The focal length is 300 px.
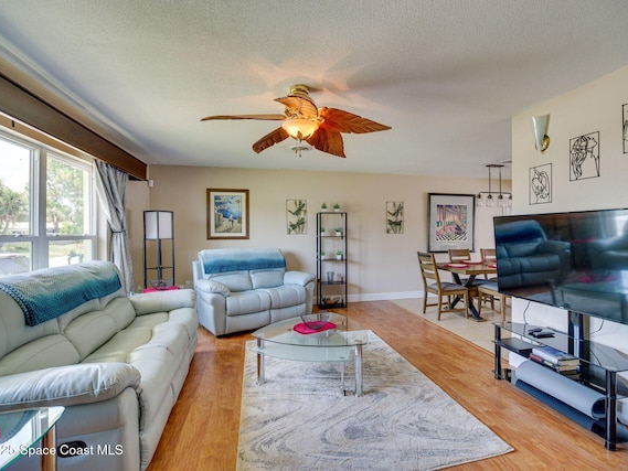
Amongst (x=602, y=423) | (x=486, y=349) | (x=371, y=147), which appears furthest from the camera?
(x=371, y=147)

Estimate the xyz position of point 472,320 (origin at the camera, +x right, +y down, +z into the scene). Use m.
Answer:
(2.24, 1.19, 4.15)

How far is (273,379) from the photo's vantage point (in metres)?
2.57

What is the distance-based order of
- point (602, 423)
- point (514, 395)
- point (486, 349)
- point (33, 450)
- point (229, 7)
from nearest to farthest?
1. point (33, 450)
2. point (229, 7)
3. point (602, 423)
4. point (514, 395)
5. point (486, 349)

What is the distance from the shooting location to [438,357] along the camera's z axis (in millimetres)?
2931

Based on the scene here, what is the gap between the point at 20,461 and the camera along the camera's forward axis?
1.32m

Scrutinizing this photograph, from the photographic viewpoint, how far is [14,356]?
5.23ft

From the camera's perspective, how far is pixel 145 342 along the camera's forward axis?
2292 millimetres

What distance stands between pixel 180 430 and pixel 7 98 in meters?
2.26

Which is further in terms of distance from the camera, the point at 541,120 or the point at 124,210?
the point at 124,210

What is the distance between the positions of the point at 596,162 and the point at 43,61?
3.66 m

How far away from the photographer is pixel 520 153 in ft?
8.77

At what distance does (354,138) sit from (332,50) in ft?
5.55

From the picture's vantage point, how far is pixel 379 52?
174 cm

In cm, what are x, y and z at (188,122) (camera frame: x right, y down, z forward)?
(-119, -107, 295)

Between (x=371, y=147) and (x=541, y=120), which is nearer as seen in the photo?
(x=541, y=120)

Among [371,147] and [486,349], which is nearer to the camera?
[486,349]

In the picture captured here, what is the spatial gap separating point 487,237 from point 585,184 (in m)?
4.06

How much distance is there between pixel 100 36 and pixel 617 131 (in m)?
3.17

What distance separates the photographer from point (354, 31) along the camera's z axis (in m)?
1.56

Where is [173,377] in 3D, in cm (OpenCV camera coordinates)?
(-97, 99, 216)

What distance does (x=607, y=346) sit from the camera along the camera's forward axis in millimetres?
1963

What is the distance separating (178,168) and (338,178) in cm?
260
